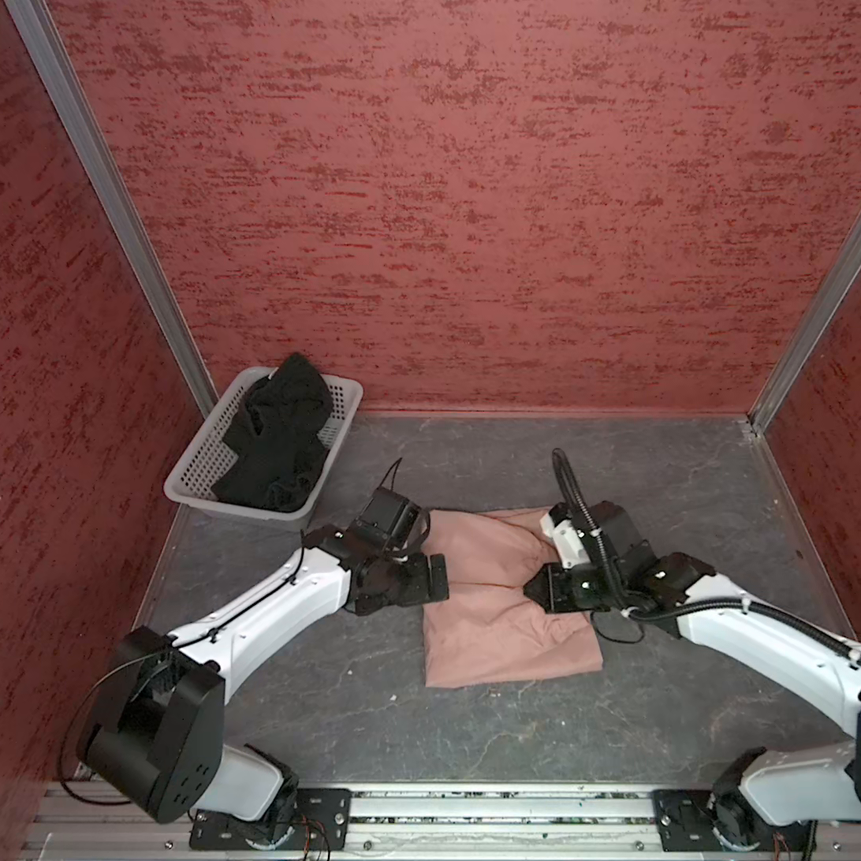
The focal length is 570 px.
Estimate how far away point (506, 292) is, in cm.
103.0
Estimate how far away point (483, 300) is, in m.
1.043
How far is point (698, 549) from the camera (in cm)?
103.8
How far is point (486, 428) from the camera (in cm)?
121.9
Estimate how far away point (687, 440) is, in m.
1.215
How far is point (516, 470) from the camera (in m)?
1.152
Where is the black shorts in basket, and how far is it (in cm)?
(290, 404), 113.0 cm
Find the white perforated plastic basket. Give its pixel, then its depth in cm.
(344, 393), 116.7 cm
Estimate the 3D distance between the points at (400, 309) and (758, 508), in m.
0.779
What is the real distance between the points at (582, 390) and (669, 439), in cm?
21.2
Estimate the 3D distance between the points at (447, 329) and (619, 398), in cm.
41.5
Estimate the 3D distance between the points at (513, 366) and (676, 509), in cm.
42.6
